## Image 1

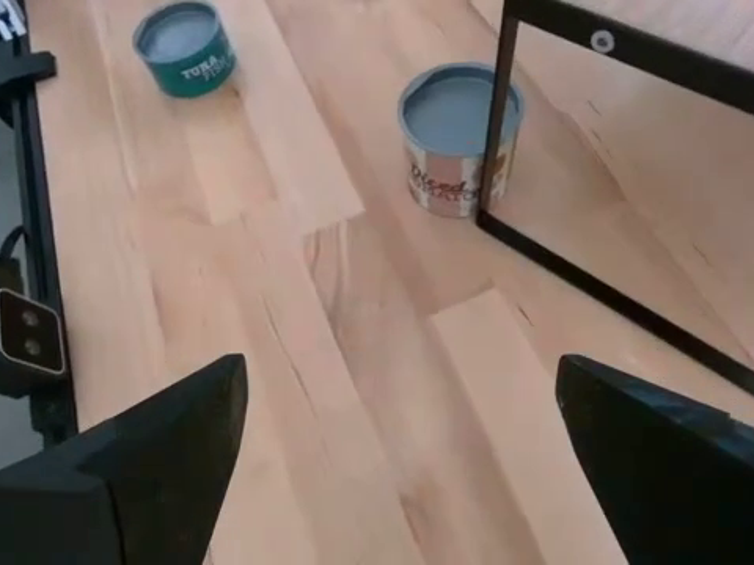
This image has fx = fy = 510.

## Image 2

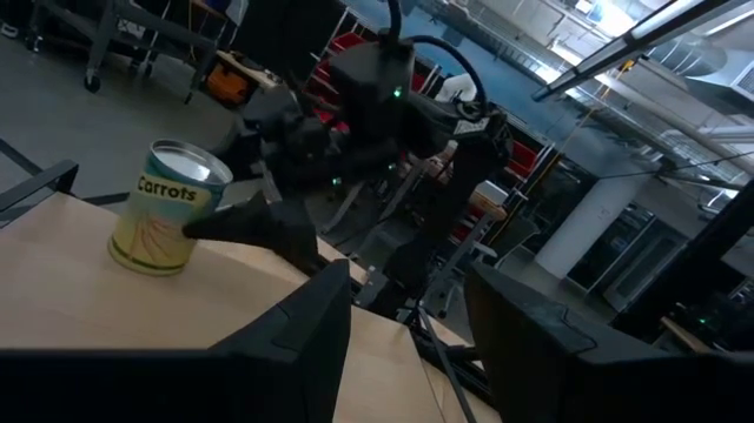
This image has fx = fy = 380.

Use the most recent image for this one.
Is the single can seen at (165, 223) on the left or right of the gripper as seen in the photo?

Horizontally, the single can seen at (165, 223) is offset from the gripper to the left.

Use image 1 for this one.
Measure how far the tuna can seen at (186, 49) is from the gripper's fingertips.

The separation between the fingertips and the tuna can seen at (186, 49) measures 33.3 cm.

